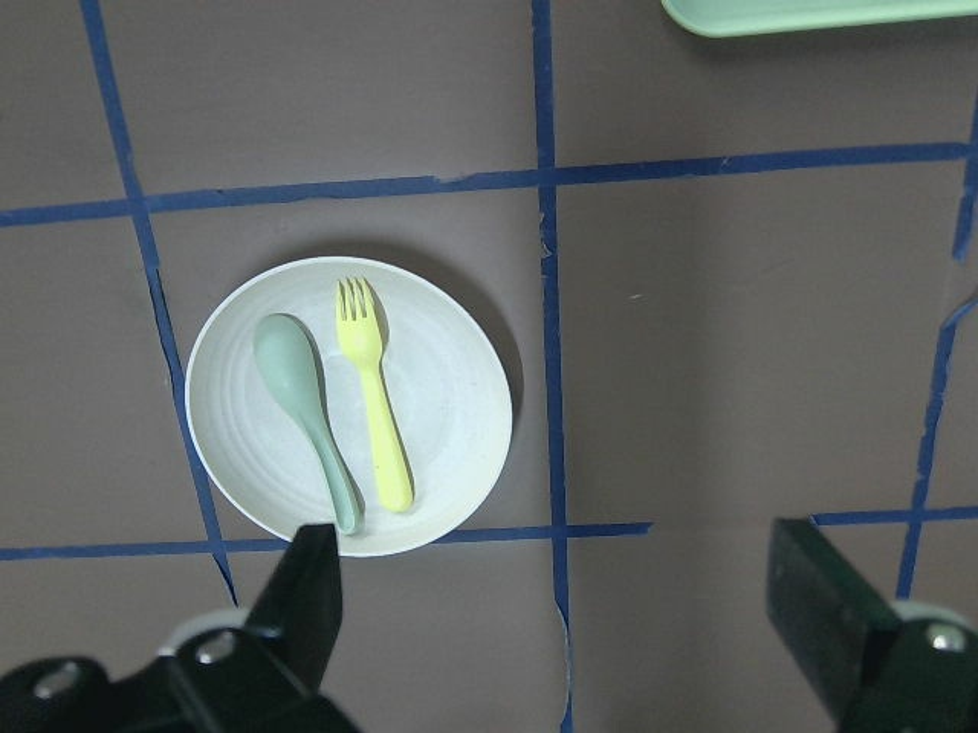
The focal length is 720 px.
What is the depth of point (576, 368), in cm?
44.7
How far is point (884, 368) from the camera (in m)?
0.441
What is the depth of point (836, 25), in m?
0.362
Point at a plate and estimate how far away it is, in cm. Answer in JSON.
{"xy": [443, 370], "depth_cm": 44.5}
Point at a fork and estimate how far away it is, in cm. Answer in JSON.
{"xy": [358, 329], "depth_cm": 42.4}
